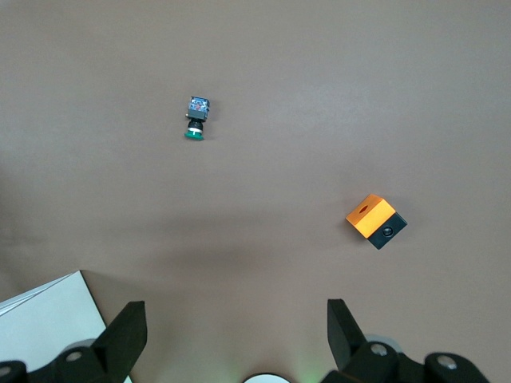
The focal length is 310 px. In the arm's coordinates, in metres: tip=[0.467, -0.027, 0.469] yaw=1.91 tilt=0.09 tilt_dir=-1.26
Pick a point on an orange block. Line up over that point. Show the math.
Orange block: at (373, 211)
Going straight down, the gripper lands at: (269, 195)
Error right in the picture ≈ 0.187 m
Error up in the picture ≈ -0.019 m
Picture right, in the arm's axes = (cos(yaw), sin(yaw)) = (cos(1.91), sin(1.91)) = (-0.333, 0.943)
Picture up, in the arm's axes = (-sin(yaw), cos(yaw)) = (-0.943, -0.333)
Move = error right * picture right + error up * picture up = 0.187 * (-0.333, 0.943) + (-0.019) * (-0.943, -0.333) = (-0.044, 0.183) m
New position = tip + move = (0.467, -0.027) + (-0.044, 0.183) = (0.423, 0.156) m
Length of the move = sqrt((-0.044)^2 + 0.183^2) = 0.188 m
Lined up before moving (within 0.02 m)? 0.188 >= 0.02, so no
